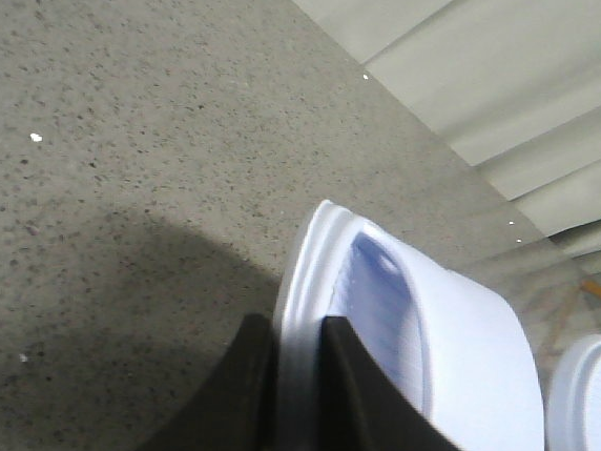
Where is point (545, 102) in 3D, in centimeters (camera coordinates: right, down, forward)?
(28.2, -14.1, 59.7)

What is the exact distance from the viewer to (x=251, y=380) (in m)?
0.085

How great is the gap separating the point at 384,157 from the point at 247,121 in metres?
0.189

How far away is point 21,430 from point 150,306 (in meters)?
0.068

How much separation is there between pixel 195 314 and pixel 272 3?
28.4 cm

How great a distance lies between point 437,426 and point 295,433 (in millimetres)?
56

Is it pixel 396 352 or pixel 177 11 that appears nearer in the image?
pixel 396 352

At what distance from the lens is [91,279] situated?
20.9cm

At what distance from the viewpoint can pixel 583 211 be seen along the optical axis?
2.774 ft

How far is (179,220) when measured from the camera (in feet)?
0.838

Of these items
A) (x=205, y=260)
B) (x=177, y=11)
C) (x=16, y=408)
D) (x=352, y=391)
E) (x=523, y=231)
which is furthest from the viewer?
(x=523, y=231)

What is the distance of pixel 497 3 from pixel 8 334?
464mm

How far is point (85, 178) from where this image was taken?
223 mm

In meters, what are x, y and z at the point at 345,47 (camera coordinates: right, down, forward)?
(0.044, -0.173, 0.501)

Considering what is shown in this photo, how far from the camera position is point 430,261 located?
17.0 cm

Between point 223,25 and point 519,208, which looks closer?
point 223,25

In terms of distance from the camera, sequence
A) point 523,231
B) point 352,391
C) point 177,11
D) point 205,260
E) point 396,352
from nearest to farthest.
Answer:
1. point 352,391
2. point 396,352
3. point 205,260
4. point 177,11
5. point 523,231

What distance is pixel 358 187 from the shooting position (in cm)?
42.2

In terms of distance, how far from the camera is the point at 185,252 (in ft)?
0.825

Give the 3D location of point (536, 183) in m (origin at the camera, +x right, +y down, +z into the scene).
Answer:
(0.339, -0.061, 0.751)

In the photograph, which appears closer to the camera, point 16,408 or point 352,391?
point 352,391

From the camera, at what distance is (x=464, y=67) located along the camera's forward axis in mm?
539

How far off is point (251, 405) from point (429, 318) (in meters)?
0.082
